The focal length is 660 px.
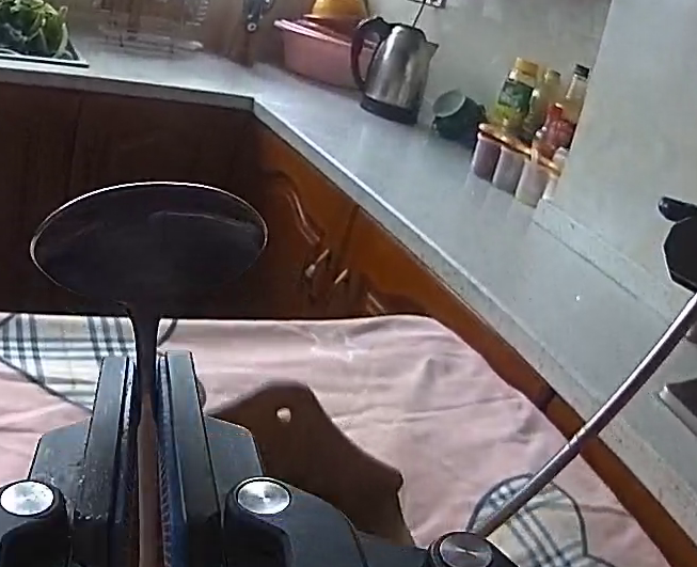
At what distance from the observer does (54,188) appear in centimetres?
123.5

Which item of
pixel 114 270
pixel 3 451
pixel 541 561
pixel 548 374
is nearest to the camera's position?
pixel 114 270

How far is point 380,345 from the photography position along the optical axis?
700 mm

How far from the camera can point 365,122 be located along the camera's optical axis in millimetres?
1439

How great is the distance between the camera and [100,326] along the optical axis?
56.4 centimetres

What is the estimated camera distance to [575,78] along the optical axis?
125.7 centimetres

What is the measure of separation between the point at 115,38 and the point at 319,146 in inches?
29.43

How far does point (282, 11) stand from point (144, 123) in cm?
71.3

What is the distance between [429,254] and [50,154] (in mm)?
794

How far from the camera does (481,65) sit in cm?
153.5

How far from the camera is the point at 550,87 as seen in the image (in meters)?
1.32

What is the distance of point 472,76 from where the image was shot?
1559 millimetres

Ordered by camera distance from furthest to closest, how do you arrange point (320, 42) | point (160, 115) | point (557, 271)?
point (320, 42) → point (160, 115) → point (557, 271)

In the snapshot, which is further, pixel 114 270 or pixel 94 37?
pixel 94 37

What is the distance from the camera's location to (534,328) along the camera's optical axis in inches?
29.15

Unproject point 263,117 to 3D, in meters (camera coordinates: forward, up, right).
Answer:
(1.295, 0.332, -0.167)

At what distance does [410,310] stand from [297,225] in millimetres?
354

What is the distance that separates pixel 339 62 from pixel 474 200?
2.328 ft

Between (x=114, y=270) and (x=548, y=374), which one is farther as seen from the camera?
(x=548, y=374)

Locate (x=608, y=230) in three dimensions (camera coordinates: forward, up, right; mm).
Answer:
(997, 70, 423)

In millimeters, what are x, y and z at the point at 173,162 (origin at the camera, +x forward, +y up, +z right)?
(1329, 253, -364)

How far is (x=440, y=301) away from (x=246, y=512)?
0.80 metres

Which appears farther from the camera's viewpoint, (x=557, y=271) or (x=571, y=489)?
(x=557, y=271)
